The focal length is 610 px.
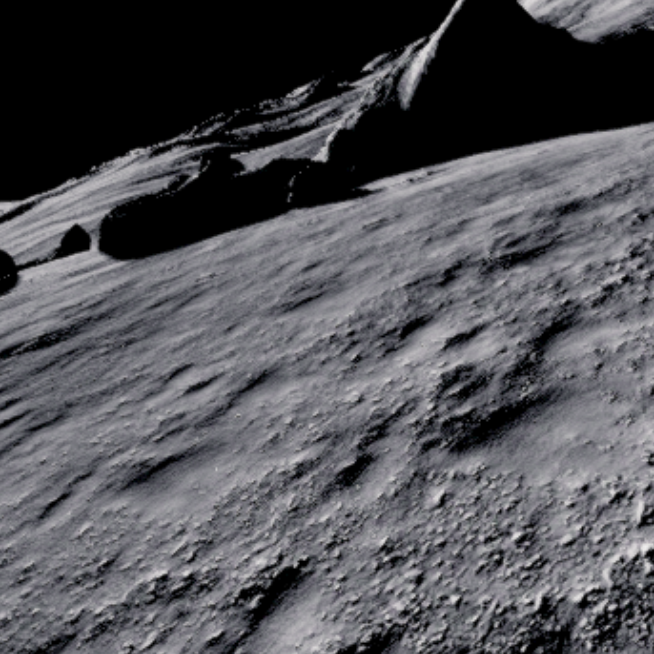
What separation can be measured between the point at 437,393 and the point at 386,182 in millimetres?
15363

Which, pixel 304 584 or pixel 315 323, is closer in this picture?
pixel 304 584

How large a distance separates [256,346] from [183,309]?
408cm

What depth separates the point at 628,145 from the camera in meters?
13.2

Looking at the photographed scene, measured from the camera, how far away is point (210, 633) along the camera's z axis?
16.2 feet

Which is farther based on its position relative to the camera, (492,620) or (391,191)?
(391,191)

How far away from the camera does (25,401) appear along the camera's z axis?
40.0 ft

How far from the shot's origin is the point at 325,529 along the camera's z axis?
17.6 feet

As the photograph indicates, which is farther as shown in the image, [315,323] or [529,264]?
[315,323]

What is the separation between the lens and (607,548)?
3897 millimetres

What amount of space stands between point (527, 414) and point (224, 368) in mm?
5346

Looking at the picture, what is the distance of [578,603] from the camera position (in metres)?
3.67

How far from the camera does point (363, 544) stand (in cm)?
500

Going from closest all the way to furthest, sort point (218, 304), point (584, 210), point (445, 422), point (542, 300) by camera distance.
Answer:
point (445, 422) → point (542, 300) → point (584, 210) → point (218, 304)

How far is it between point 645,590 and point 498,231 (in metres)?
7.50

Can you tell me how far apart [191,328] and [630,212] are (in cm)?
810

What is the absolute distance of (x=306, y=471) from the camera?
20.5ft

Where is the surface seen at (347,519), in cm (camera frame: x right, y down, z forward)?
(22, 162, 534)

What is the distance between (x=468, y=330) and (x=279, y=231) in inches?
411

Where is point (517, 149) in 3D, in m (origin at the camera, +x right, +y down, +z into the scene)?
(5.91, -5.49, 17.86)

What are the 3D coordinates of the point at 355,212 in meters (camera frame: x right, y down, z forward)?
(0.82, -3.03, 15.94)

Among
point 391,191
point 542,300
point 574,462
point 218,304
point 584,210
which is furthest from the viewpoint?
point 391,191

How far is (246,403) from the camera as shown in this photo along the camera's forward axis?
27.0 feet
